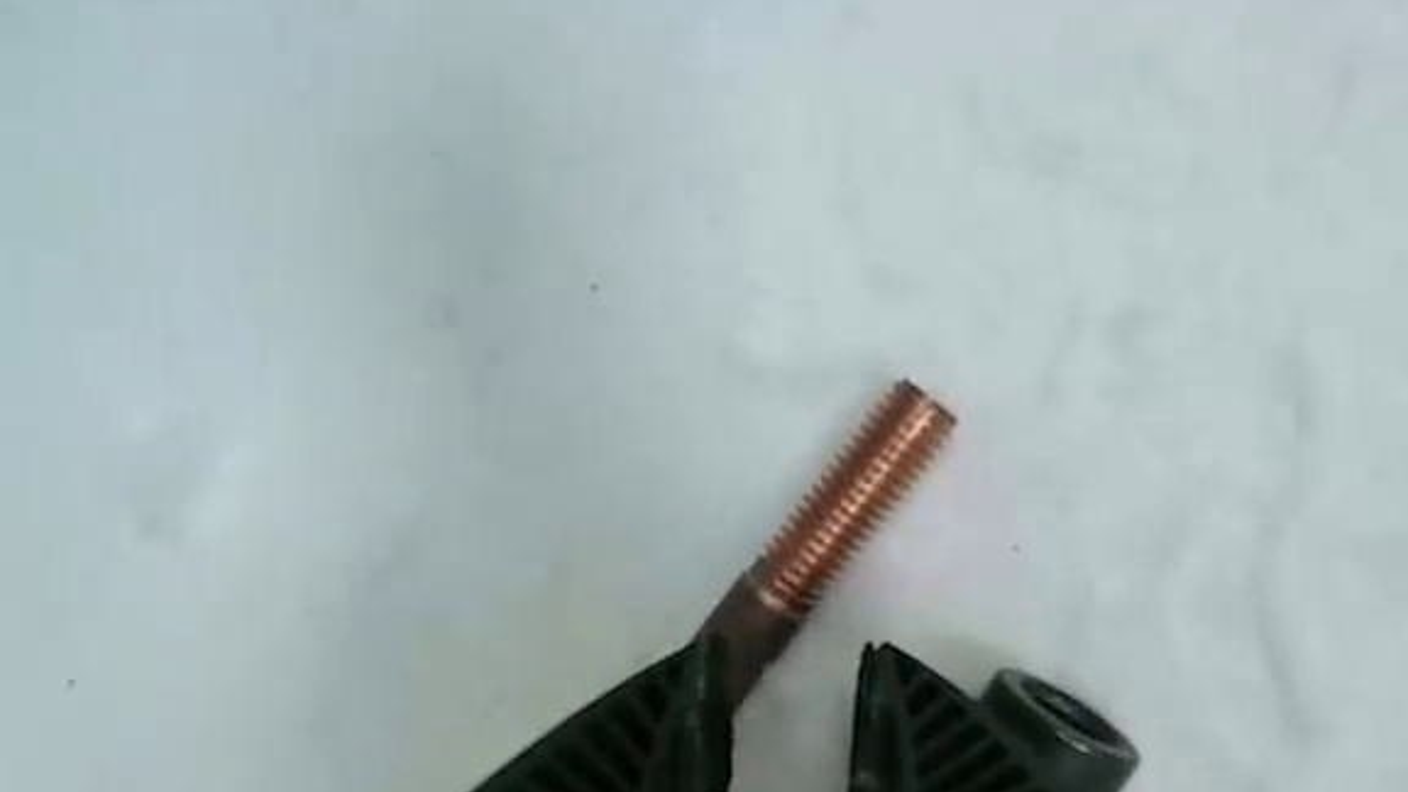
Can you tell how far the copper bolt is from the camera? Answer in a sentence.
In this image, the depth of the copper bolt is roughly 11.8 centimetres.

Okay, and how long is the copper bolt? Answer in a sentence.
The estimated length of the copper bolt is 3.7 centimetres.

